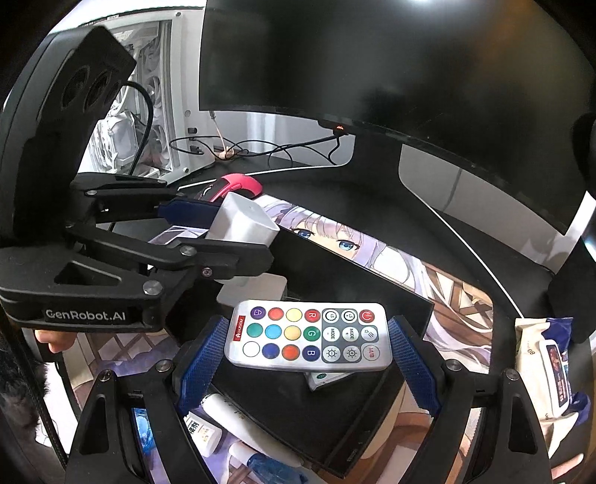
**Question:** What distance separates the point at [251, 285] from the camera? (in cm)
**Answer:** It's about 19.5 cm away.

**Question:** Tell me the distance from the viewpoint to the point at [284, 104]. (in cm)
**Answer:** 25.4 cm, roughly.

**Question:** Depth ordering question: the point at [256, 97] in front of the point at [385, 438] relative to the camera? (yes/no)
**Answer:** No

